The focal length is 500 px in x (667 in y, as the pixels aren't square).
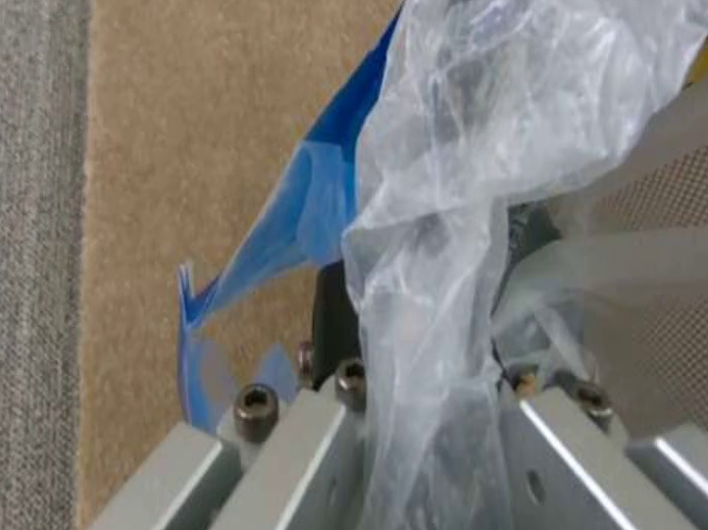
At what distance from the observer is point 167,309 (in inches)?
15.32

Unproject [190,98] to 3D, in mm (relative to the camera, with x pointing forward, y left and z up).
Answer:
(449, 150, 115)

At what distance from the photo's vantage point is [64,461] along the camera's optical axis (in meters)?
0.349

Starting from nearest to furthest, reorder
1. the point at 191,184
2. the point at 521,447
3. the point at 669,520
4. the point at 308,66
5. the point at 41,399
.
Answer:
1. the point at 669,520
2. the point at 521,447
3. the point at 41,399
4. the point at 191,184
5. the point at 308,66

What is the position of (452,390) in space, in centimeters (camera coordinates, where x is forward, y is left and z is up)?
(9.8, -1.9, -1.8)

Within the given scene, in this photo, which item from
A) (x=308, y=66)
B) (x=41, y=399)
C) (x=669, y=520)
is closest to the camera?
(x=669, y=520)

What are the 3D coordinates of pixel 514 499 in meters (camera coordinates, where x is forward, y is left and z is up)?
(0.097, -0.031, -0.034)

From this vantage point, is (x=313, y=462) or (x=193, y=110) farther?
(x=193, y=110)

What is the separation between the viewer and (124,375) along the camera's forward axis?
36.9cm

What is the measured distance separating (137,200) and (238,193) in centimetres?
8.4

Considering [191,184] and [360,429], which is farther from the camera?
[191,184]

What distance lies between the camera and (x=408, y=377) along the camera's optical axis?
0.099 metres

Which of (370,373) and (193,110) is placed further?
(193,110)

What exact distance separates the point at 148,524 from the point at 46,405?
1.164 ft

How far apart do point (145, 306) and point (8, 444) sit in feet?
0.384

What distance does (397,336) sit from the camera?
103 mm

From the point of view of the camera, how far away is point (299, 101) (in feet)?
1.533

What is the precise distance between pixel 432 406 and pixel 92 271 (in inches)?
14.42

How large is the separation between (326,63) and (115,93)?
0.196 m

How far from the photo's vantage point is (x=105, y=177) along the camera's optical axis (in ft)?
1.353

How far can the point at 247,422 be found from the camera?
0.308 ft

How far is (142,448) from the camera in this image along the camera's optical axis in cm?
35.6

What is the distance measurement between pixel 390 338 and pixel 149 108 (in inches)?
15.89
